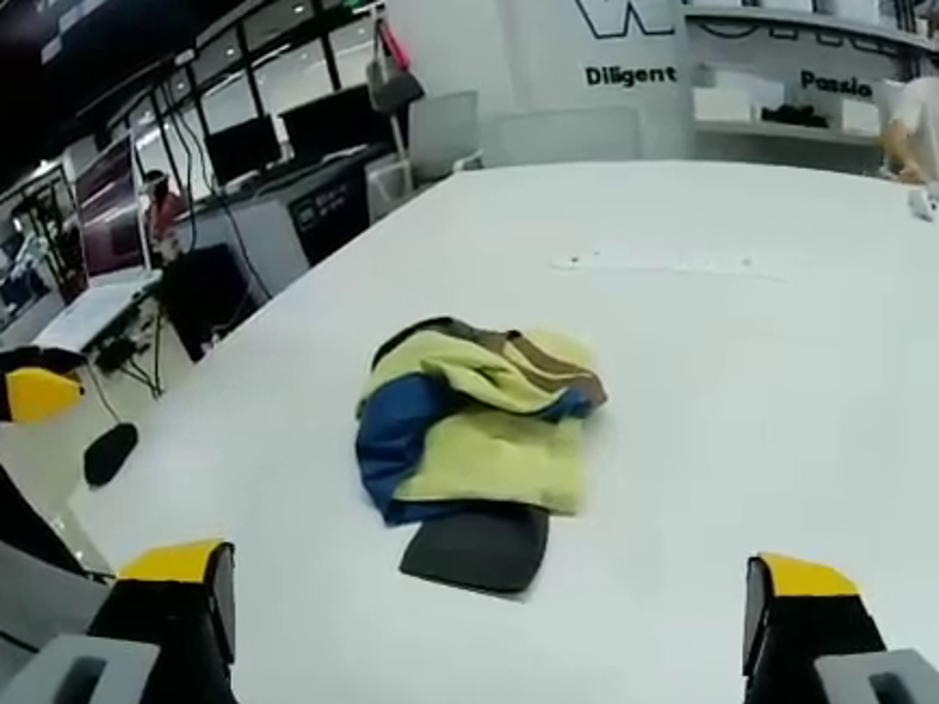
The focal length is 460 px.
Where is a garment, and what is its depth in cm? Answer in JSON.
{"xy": [471, 413], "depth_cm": 34.5}
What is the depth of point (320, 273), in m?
0.768
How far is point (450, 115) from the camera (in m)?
2.206
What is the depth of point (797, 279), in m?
0.452
